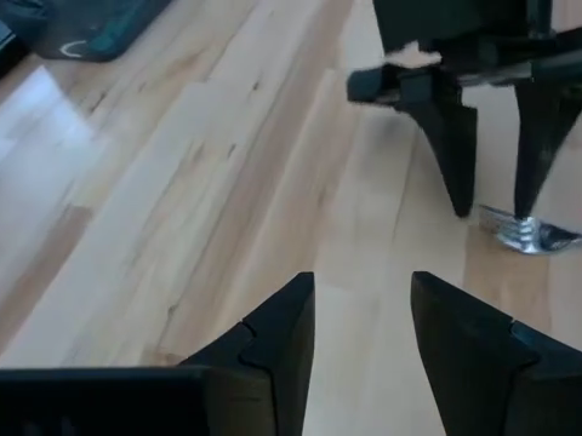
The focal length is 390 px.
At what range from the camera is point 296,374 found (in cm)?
7.6

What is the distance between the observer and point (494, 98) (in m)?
0.28

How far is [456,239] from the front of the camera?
0.749 feet

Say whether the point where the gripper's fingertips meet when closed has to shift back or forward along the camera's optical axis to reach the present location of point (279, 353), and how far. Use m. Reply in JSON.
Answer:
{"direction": "back", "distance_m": 0.045}

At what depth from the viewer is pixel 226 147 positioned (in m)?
0.32

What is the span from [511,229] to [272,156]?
17.3 cm

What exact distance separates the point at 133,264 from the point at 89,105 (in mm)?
199

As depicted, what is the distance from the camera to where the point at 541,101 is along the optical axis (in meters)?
0.18

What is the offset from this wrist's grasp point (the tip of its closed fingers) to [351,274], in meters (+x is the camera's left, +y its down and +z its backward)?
(-0.016, 0.013, -0.124)

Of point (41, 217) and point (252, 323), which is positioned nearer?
point (252, 323)

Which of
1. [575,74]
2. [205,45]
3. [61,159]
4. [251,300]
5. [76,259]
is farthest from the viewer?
[205,45]

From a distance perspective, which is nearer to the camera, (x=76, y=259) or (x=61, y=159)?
(x=76, y=259)

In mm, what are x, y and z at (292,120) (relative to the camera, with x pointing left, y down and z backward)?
(-2, -78, -318)

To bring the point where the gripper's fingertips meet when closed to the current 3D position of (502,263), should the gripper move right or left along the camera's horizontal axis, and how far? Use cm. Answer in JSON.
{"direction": "right", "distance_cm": 10.0}

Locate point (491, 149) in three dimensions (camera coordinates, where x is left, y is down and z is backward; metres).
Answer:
(-0.138, -0.047, -0.259)

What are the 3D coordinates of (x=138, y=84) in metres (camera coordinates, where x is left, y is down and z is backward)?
(0.145, -0.129, -0.393)

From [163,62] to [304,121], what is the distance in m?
0.18

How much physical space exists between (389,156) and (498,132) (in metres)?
0.08

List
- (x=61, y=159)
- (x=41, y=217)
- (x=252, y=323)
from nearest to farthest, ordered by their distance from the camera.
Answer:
(x=252, y=323) < (x=41, y=217) < (x=61, y=159)

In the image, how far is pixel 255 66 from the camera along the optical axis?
37.0 cm

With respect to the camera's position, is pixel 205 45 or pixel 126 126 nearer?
pixel 126 126

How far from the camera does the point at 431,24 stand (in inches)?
6.52

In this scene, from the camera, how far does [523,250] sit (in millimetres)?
213

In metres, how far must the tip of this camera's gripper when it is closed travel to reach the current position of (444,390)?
0.03

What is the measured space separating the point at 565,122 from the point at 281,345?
21.2 centimetres

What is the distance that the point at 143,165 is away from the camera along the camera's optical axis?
12.84 inches

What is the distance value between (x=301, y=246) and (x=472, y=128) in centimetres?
13.3
